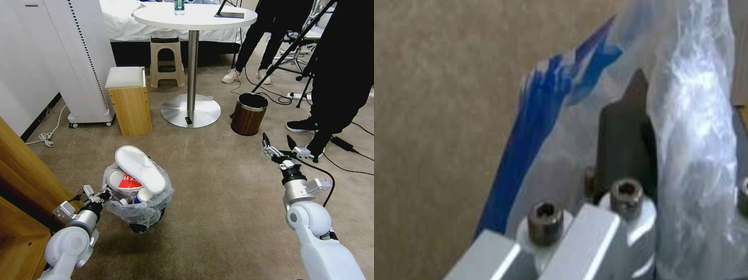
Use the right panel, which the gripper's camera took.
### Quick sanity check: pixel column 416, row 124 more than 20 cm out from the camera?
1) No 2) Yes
2

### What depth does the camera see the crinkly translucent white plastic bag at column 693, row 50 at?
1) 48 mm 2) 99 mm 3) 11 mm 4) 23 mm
2

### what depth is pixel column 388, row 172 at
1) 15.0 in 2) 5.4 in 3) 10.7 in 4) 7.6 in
1

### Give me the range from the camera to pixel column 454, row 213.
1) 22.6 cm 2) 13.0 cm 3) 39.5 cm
3

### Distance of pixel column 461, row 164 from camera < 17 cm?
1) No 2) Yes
1

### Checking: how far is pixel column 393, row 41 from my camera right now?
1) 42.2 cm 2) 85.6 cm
1

